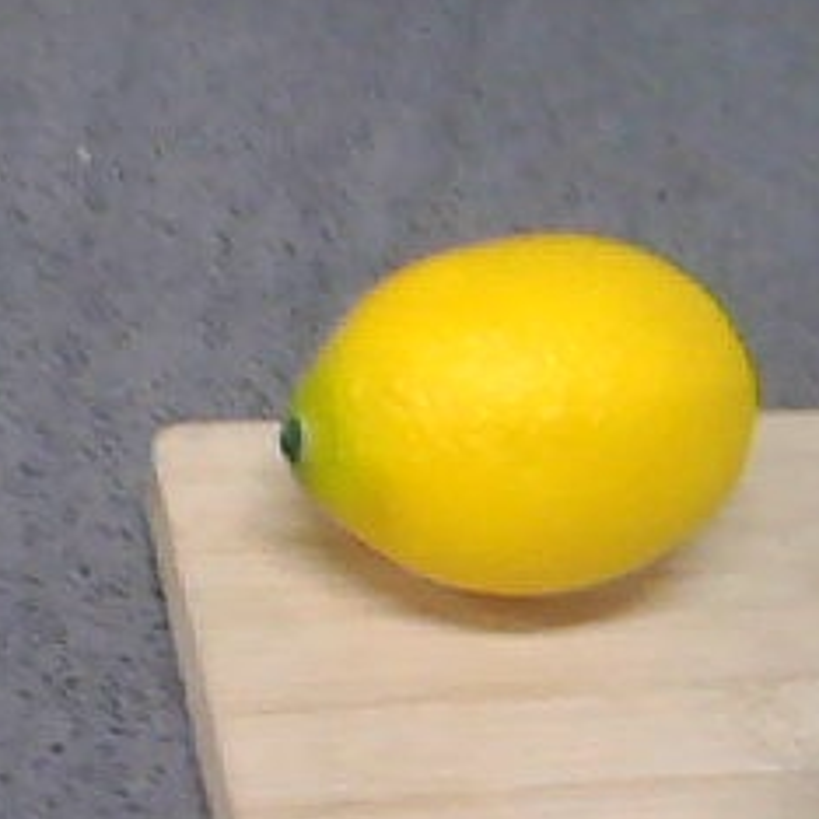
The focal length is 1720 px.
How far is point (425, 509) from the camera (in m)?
0.297
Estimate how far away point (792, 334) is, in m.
0.444
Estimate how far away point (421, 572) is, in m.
0.311
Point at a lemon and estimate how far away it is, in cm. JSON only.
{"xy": [523, 418], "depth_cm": 29.0}
